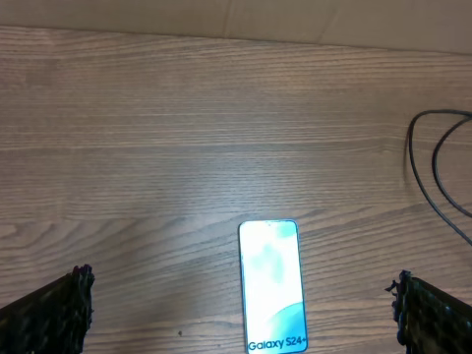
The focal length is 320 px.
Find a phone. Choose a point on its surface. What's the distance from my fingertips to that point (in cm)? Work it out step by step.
Where the fingertips would meet: at (243, 290), depth ≈ 9.5 cm
Phone: at (275, 321), depth ≈ 37.8 cm
Ahead = object depth - fingertip depth = 37.8 - 9.5 = 28.3 cm
Right of the fingertips ≈ 3.5 cm
Down from the fingertips ≈ 13.6 cm
Straight-line distance = √(ahead² + right² + down²) = √(28.3² + 3.5² + 13.6²) = 31.6 cm
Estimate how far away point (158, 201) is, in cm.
39.1
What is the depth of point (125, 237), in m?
0.37
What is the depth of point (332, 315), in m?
0.40
